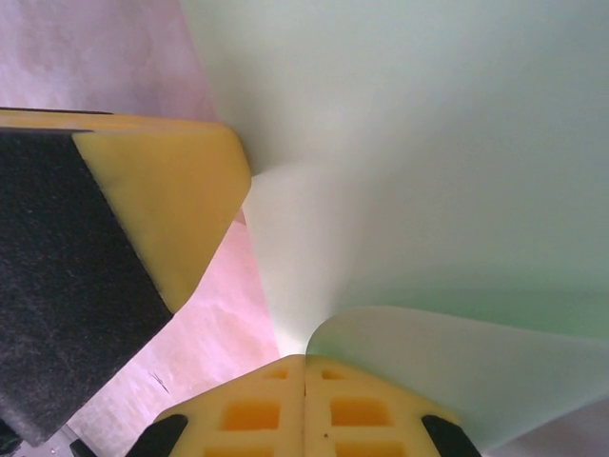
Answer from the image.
How far from the camera would you say the sheet at (x=428, y=143) is? Round it. 7 cm
Does the camera see the surface at (x=434, y=205) from a shorter distance than the surface at (x=3, y=184)? No
Camera distance of the surface at (x=372, y=137)? Round it. 7 cm
Work out how far the surface at (x=456, y=221) is from the camera's viewpoint. Round it. 7 cm
What distance is the surface at (x=393, y=49) from the camera at? Round it. 6 cm
How far away from the viewer does the surface at (x=335, y=259) sit? Round it. 9 cm
So how far away from us is the surface at (x=318, y=119) in this picture? Round it. 8 cm
If I drew a straight line from the surface at (x=335, y=259) to the surface at (x=318, y=119), how long would it be? Round it. 3 cm
